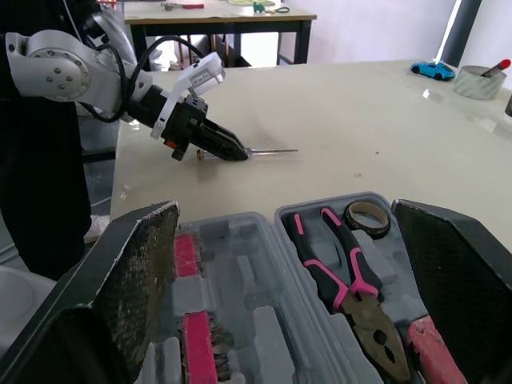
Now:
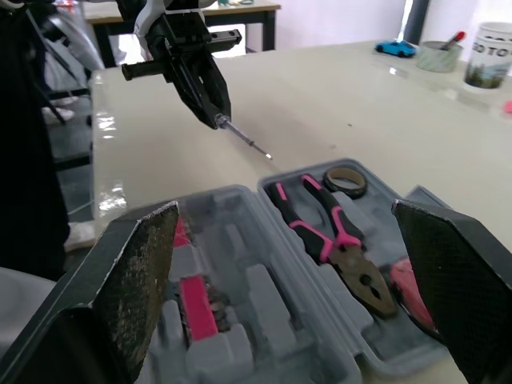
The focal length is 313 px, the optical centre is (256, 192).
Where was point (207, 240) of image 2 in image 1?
[217, 271]
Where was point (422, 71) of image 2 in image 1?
[460, 97]
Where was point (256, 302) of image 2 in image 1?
[260, 349]
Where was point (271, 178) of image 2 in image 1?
[290, 208]
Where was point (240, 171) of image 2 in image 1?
[258, 194]
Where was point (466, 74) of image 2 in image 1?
[507, 104]
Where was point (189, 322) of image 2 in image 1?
[189, 364]
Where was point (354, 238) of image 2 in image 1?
[371, 287]
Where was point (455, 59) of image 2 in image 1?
[497, 87]
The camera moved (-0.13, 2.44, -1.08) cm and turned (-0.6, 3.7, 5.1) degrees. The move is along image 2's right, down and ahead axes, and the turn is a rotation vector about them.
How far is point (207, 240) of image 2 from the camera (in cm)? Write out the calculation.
In image 1: (217, 271)
Lens distortion: small
Without the rotation = (217, 271) rotated by (0.6, -3.7, -5.1) degrees = (204, 272)
Parallax in y = 272 − 240 = 32 px
Pixels from centre = 272 − 192 = 80 px
Depth = (focal length × move down − pixels from centre × move ahead) ÷ parallax = (313 × 2.44 − 80 × (-1.08)) ÷ 32 = (763.72 − (-86.4)) ÷ 32 = 850.12 ÷ 32 = 26.6 cm
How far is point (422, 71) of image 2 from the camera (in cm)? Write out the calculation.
In image 1: (460, 97)
Lens distortion: small
Without the rotation = (460, 97) rotated by (0.6, -3.7, -5.1) degrees = (424, 81)
Parallax in y = 81 − 71 = 10 px
Pixels from centre = 81 − 192 = -111 px
Depth = (focal length × move down − pixels from centre × move ahead) ÷ parallax = (313 × 2.44 − (-111) × (-1.08)) ÷ 10 = (763.72 − 119.88) ÷ 10 = 643.84 ÷ 10 = 64.4 cm
